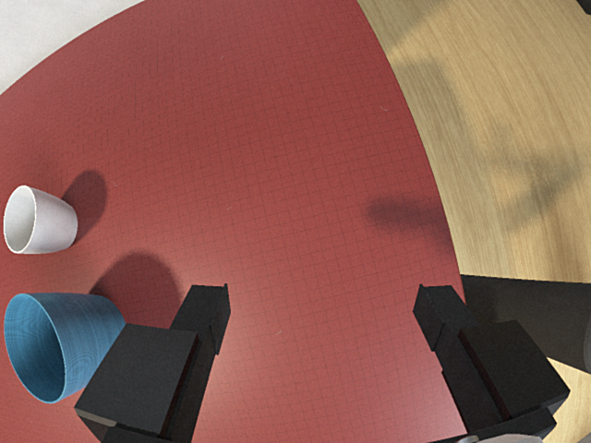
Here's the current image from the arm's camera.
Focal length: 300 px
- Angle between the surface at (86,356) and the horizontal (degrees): 88 deg
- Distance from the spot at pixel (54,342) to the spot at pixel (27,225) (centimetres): 11.0 cm
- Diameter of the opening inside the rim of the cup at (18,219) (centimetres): 5.4 cm
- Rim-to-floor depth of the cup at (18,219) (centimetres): 4.9 cm
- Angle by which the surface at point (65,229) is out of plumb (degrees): 9 deg
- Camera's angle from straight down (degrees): 8 deg
